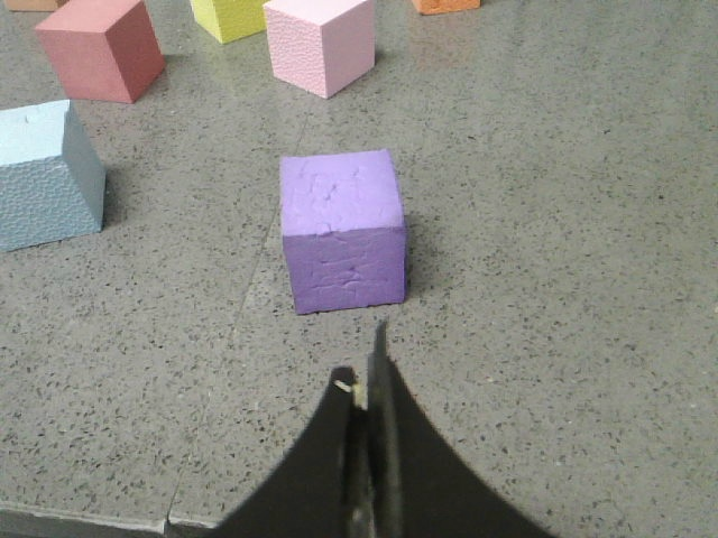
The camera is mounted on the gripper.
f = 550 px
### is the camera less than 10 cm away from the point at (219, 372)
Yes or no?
no

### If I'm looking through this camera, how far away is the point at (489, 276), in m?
approximately 0.307 m

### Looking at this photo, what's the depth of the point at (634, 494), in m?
approximately 0.225 m

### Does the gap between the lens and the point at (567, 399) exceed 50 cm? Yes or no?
no

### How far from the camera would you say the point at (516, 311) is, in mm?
approximately 290 mm

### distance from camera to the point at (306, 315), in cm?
approximately 29.5 cm

